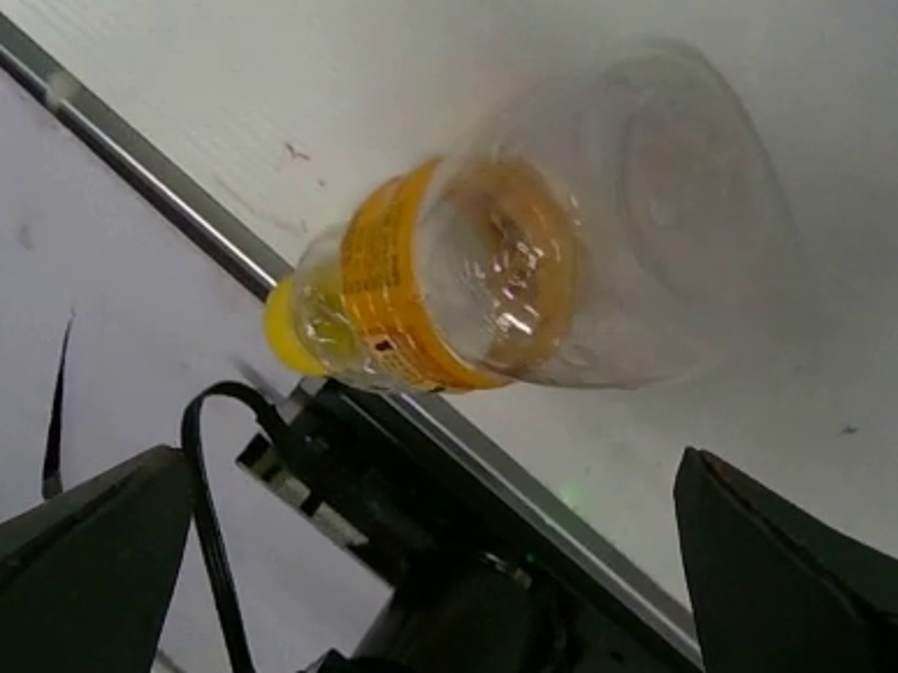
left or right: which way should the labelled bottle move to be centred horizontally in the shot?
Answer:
Left.
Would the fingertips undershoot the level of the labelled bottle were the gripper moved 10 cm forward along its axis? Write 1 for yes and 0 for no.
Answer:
0
